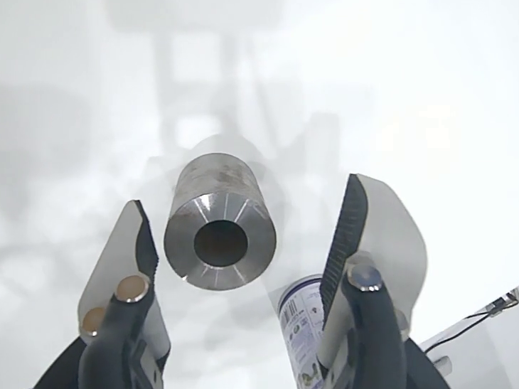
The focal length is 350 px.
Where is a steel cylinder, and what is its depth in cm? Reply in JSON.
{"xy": [220, 240], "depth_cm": 11.9}
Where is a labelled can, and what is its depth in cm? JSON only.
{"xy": [299, 318], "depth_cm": 16.9}
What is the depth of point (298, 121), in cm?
15.4
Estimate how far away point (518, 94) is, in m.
0.16
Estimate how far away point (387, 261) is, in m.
0.09
